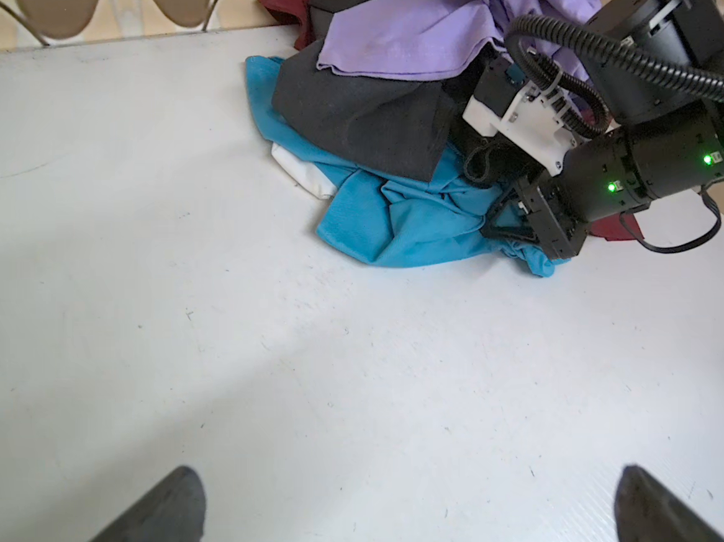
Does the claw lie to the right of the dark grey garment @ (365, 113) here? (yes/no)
Yes.
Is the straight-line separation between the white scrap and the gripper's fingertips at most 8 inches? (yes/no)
No.
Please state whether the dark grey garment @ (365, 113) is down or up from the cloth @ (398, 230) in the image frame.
Up.
